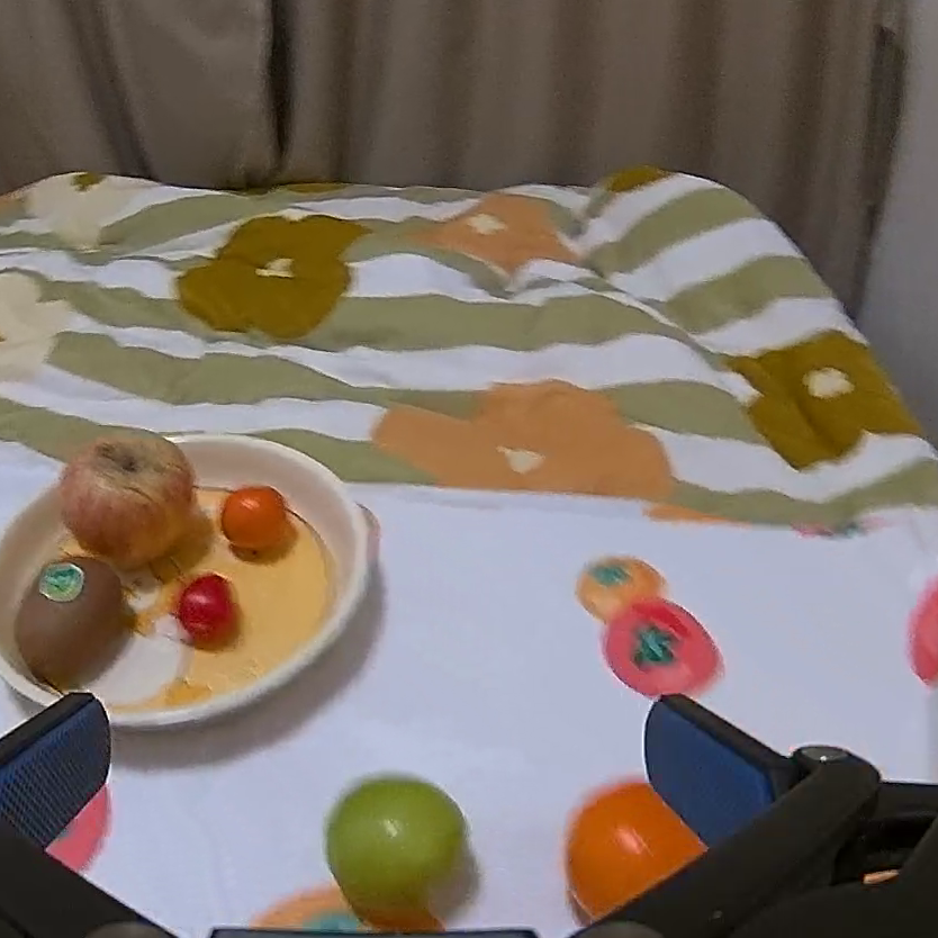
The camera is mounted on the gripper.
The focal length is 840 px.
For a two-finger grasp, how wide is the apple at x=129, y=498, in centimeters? 6.9
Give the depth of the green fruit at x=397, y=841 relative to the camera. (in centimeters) 26.7
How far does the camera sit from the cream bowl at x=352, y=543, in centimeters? 40.5
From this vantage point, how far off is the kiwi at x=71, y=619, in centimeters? 35.8
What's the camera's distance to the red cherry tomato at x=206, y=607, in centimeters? 37.9
